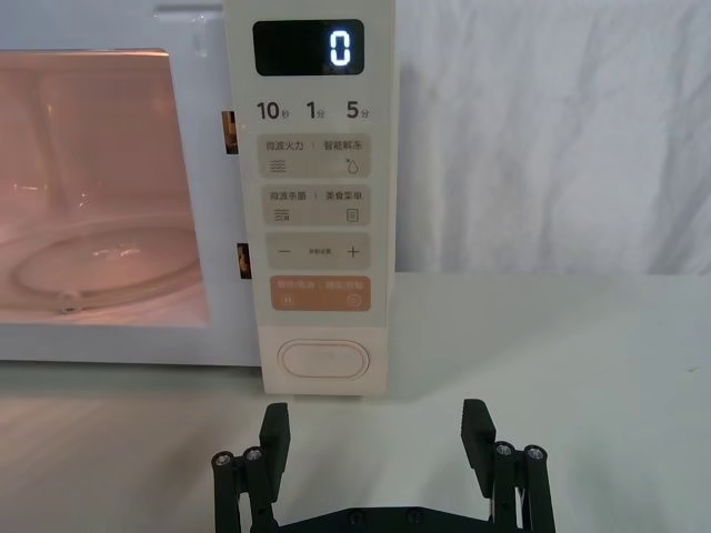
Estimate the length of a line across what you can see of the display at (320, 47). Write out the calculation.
Actual span ≈ 5.2 cm
Endpoints: (255, 48), (364, 47)
Span in the image = √((364 − 255)² + (48 − 47)²) = 109 px
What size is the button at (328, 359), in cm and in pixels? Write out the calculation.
Actual span ≈ 5.6 cm
Endpoints: (279, 359), (368, 359)
Span in the image = 368 − 279 = 89 px
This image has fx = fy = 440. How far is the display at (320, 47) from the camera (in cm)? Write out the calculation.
Depth = focal length × actual span / span in the image = 440 × 5.2 / 109 = 21.0 cm
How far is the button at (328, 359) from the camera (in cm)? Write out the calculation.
Depth = focal length × actual span / span in the image = 440 × 5.6 / 89 = 27.7 cm
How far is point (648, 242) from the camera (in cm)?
56.0
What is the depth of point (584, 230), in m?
0.562
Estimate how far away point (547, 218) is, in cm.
56.0
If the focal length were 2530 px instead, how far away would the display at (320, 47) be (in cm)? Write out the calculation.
Depth = focal length × actual span / span in the image = 2530 × 5.2 / 109 = 120.7 cm
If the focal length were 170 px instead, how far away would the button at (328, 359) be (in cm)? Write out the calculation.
Depth = focal length × actual span / span in the image = 170 × 5.6 / 89 = 10.7 cm
